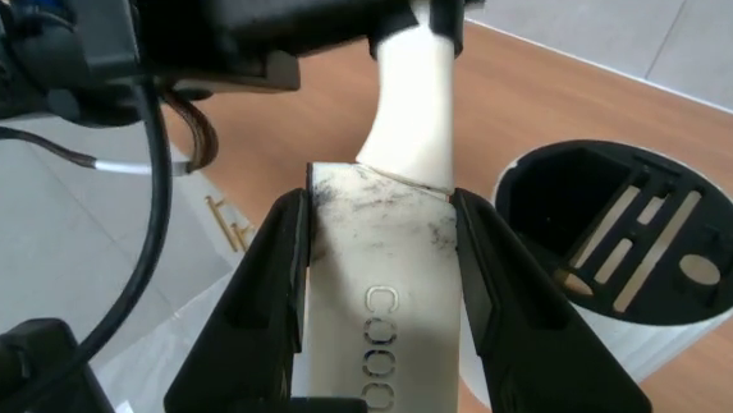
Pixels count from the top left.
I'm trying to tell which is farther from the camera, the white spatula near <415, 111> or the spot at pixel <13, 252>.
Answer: The spot at pixel <13, 252>.
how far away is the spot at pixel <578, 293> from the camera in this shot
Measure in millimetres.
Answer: 227 mm.
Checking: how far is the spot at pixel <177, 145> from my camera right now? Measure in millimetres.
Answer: 662 mm.
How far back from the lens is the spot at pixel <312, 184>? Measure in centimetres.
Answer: 12.9 cm.
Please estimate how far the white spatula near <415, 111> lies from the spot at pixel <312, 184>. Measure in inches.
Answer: 1.5 in.
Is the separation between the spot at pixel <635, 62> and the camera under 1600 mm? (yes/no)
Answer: Yes.
